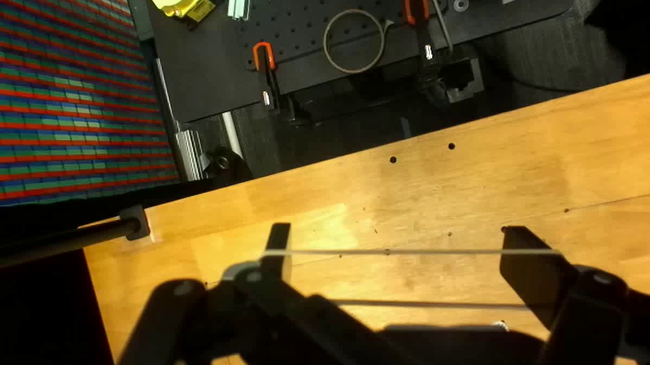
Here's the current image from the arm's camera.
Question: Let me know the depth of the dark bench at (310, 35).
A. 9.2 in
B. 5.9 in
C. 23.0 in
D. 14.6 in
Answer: C

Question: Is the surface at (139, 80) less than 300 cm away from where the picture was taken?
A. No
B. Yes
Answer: B

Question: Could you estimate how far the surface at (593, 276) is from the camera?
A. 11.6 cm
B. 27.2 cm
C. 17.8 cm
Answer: A

